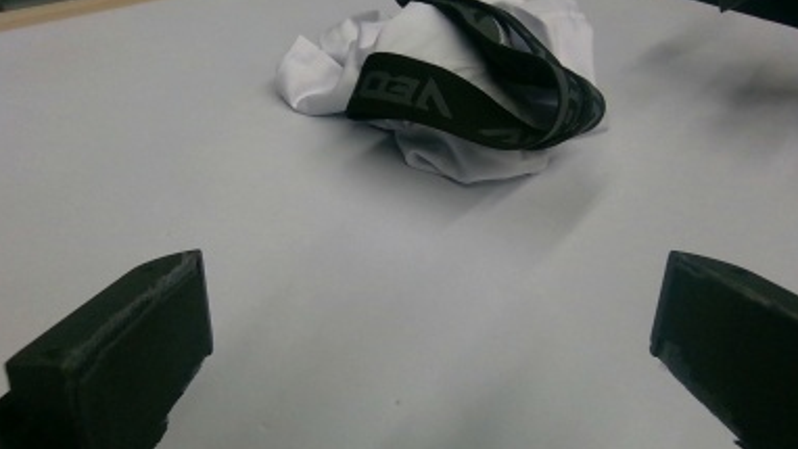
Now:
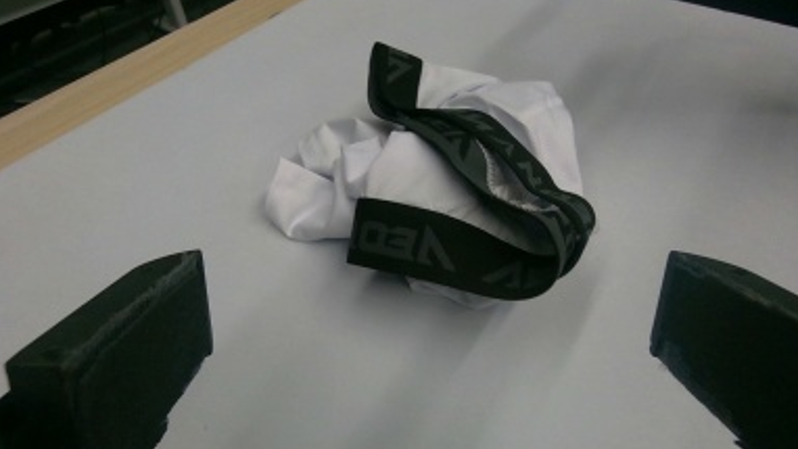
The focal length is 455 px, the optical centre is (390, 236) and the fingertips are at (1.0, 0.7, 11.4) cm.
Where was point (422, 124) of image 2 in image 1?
out of view
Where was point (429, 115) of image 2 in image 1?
out of view
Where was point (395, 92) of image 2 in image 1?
out of view
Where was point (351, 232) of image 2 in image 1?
[354, 87]
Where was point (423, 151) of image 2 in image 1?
[437, 18]
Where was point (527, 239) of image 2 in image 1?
[531, 116]
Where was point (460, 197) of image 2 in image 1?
[469, 60]
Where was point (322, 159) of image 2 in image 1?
[340, 46]
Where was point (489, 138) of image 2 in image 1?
[506, 17]
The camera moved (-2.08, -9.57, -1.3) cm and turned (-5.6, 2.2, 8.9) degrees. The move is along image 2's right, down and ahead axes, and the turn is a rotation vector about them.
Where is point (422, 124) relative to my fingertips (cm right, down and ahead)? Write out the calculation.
Same point in image 1: out of view, so can't triangulate
Estimated depth ≈ 24.9 cm
Right of the camera = (x - centre x) * depth / focal length = (422 - 390) * 24.9 / 455 = 1.8 cm
Down from the camera = (y - centre y) * depth / focal length = (124 - 236) * 24.9 / 455 = -6.1 cm
Offset = (right, down, depth) - fingertips = (1.8, -6.1, 24.9) - (1.0, 0.7, 11.4) = (0.8, -6.8, 13.5) cm
Would the fingertips close on that exact spot? no
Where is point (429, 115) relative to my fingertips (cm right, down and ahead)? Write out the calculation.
Same point in image 1: out of view, so can't triangulate
Estimated depth ≈ 25.9 cm
Right of the camera = (x - centre x) * depth / focal length = (429 - 390) * 25.9 / 455 = 2.2 cm
Down from the camera = (y - centre y) * depth / focal length = (115 - 236) * 25.9 / 455 = -6.9 cm
Offset = (right, down, depth) - fingertips = (2.2, -6.9, 25.9) - (1.0, 0.7, 11.4) = (1.2, -7.6, 14.5) cm
Would the fingertips close on that exact spot? no
